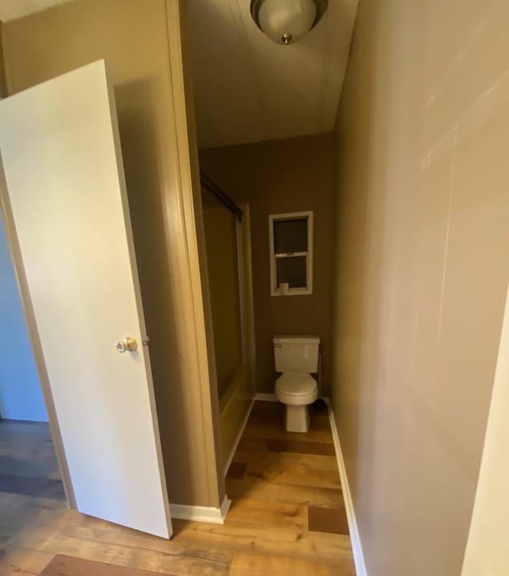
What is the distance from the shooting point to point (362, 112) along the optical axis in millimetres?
1087

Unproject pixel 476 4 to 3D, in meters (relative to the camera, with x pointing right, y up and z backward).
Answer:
(0.32, 0.41, -0.37)

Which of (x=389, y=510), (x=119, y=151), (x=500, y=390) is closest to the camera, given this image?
(x=500, y=390)

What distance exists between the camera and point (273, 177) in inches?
90.0

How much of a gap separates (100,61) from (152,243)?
67cm

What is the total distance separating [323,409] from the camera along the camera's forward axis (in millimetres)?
2318

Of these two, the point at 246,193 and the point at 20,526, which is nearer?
the point at 20,526

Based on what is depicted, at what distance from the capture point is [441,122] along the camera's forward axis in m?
0.48

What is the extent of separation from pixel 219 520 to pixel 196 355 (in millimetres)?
902

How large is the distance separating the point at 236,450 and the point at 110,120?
2061mm

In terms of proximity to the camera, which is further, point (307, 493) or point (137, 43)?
point (307, 493)

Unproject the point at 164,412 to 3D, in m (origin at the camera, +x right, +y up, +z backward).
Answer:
(-0.46, -0.63, -1.31)

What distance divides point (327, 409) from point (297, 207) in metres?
1.83

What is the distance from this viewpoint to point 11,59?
121cm

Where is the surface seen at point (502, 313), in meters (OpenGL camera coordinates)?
(0.31, -0.03, -0.32)

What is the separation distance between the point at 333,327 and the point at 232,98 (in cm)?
185

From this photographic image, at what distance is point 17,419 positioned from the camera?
7.86 feet

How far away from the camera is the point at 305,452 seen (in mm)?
1816

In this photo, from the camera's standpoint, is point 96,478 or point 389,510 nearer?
point 389,510

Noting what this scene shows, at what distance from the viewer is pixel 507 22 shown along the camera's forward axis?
31 centimetres

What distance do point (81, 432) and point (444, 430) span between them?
1.55 m

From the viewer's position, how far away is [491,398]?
33cm

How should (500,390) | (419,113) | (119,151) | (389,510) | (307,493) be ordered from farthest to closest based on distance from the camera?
(307,493) > (119,151) > (389,510) > (419,113) > (500,390)
